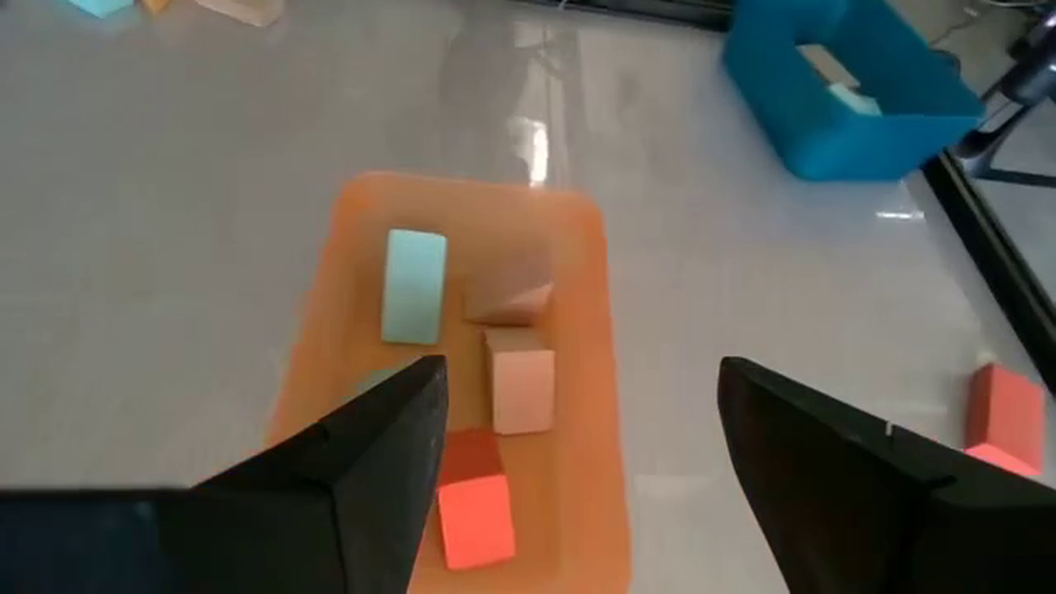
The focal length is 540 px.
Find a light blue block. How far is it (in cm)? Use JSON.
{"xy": [416, 258], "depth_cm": 27.2}
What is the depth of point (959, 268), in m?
0.381
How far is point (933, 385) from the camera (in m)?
0.320
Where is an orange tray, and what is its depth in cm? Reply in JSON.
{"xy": [497, 221], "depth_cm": 27.6}
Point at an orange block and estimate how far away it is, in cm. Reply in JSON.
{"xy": [1007, 406], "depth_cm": 30.1}
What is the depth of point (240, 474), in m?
0.062
